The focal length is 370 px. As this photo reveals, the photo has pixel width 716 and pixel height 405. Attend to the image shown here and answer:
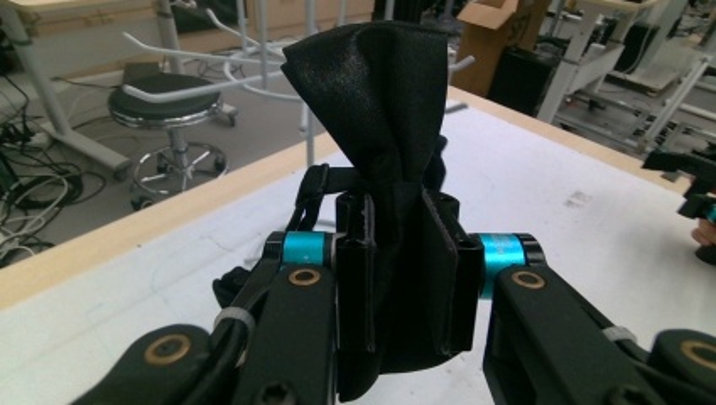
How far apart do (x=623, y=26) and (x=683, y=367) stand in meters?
2.905

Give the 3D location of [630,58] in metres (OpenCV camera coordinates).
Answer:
(2.023, -1.072, 2.699)

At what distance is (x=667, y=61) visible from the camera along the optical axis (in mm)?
3081

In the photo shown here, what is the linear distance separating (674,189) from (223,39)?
2647 millimetres

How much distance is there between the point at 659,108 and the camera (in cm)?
240.5

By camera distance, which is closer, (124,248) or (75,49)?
(124,248)

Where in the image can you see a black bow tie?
[397, 127]

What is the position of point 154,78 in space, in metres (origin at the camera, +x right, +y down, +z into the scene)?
(-0.649, -0.395, 1.159)

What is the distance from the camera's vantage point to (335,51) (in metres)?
0.082

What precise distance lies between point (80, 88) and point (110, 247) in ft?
6.808

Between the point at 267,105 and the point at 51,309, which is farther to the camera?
the point at 267,105

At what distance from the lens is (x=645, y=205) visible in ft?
1.645

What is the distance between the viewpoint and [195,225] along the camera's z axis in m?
0.394

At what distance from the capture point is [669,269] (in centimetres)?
41.1

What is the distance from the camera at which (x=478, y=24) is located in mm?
1969

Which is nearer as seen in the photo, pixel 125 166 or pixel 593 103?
pixel 125 166

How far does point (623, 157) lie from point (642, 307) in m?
0.373

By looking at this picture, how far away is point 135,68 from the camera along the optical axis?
6.511ft
